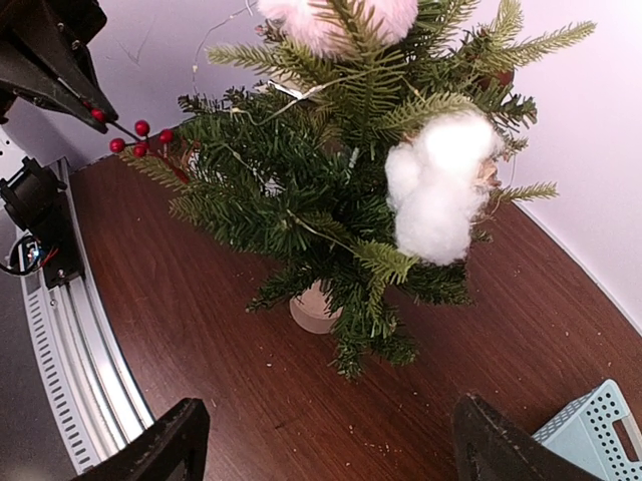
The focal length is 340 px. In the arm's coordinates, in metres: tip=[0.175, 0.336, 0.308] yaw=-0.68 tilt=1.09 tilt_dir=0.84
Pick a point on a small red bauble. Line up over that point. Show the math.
Small red bauble: pixel (141, 127)
Going straight down, the gripper lands at: (302, 455)
Gap right in the picture ≈ -0.095 m
Gap up in the picture ≈ 0.120 m
Picture right, in the arm's axes = (cos(yaw), sin(yaw)) = (cos(-0.68), sin(-0.68)) = (0.778, -0.629)
Picture up, in the arm's axes = (-sin(yaw), cos(yaw)) = (0.629, 0.778)
Move = gap right × picture right + gap up × picture up = -0.095 × (0.778, -0.629) + 0.120 × (0.629, 0.778) = (0.002, 0.153) m
Goal = tip + move = (0.175, 0.336) + (0.002, 0.153) = (0.177, 0.489) m
Length of the move = √(0.002² + 0.153²) = 0.153 m
Already lined up (within 0.02 m)? 0.153 ≥ 0.02, so no
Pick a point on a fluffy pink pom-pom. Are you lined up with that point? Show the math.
Fluffy pink pom-pom: pixel (311, 30)
Going straight down, the gripper lands at: (302, 455)
Gap right in the picture ≈ -0.013 m (measured parallel to the ground, though from here the point appears right of the landing spot)
Gap up in the picture ≈ 0.107 m
Picture right, in the arm's axes = (cos(yaw), sin(yaw)) = (cos(-0.68), sin(-0.68)) = (0.778, -0.629)
Picture up, in the arm's axes = (-sin(yaw), cos(yaw)) = (0.629, 0.778)
Move = gap right × picture right + gap up × picture up = -0.013 × (0.778, -0.629) + 0.107 × (0.629, 0.778) = (0.057, 0.091) m
Goal = tip + move = (0.175, 0.336) + (0.057, 0.091) = (0.232, 0.427) m
Length of the move = √(0.057² + 0.091²) = 0.107 m
Lined up (within 0.02 m)? 0.107 ≥ 0.02, so no
